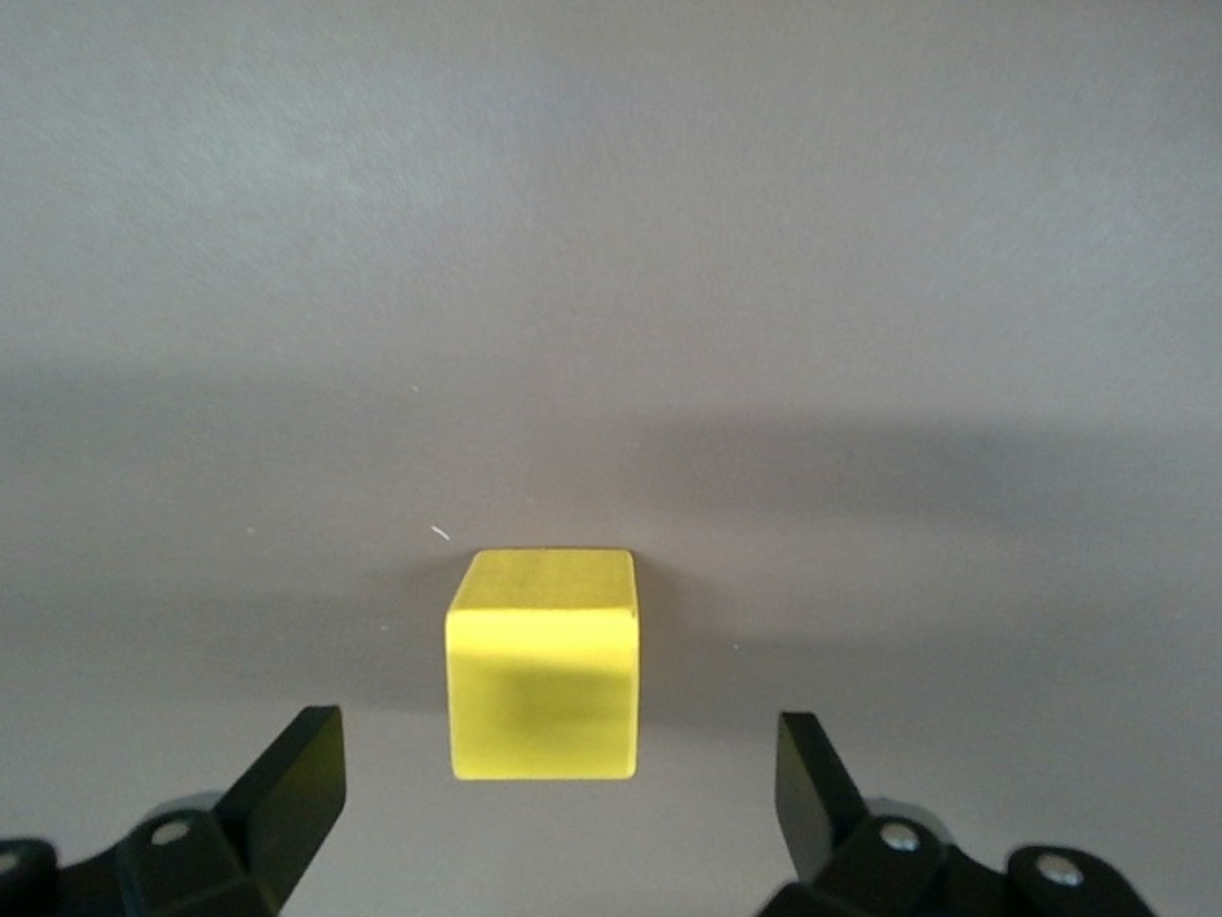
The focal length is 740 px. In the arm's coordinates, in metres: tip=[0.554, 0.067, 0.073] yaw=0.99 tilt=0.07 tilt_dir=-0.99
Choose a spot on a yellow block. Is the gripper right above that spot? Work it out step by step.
Yellow block: at (541, 621)
Spot straight below the gripper: (576, 674)
Gap right in the picture ~ -0.009 m
Gap up in the picture ~ 0.013 m
Picture right, in the arm's axes = (cos(yaw), sin(yaw)) = (cos(0.99), sin(0.99)) = (0.549, 0.836)
Picture up, in the arm's axes = (-sin(yaw), cos(yaw)) = (-0.836, 0.549)
Move = gap right * picture right + gap up * picture up = -0.009 * (0.549, 0.836) + 0.013 * (-0.836, 0.549) = (-0.016, 0.000) m
Target = tip + move = (0.554, 0.067) + (-0.016, 0.000) = (0.538, 0.067) m
Length of the move = sqrt((-0.016)**2 + 0.000**2) = 0.016 m
Lined up (within 0.02 m)? 0.016 < 0.02, so yes
